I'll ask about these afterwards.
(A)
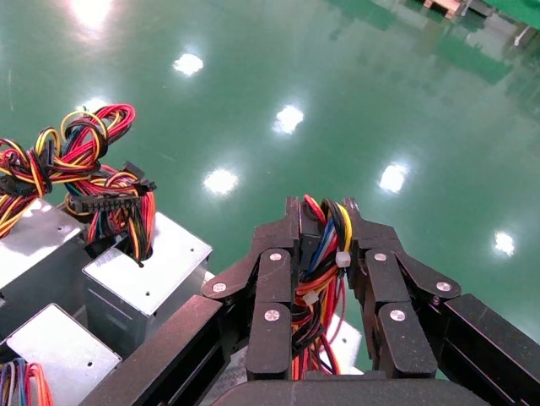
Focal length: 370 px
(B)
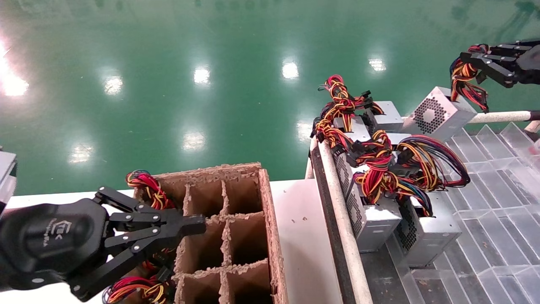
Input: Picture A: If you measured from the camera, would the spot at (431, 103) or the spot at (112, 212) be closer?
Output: Between the spot at (431, 103) and the spot at (112, 212), the one that comes first in depth is the spot at (112, 212).
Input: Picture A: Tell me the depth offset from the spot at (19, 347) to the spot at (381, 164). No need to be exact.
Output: Relative to the spot at (19, 347), the spot at (381, 164) is further back by 2.0 m.
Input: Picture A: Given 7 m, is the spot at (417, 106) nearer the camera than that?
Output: Yep.
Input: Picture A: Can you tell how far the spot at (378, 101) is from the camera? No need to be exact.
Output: Along the camera's viewing axis, the spot at (378, 101) is 2.8 m out.
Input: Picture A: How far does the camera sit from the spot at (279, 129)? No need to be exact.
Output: The spot at (279, 129) appears at a camera distance of 2.2 m.
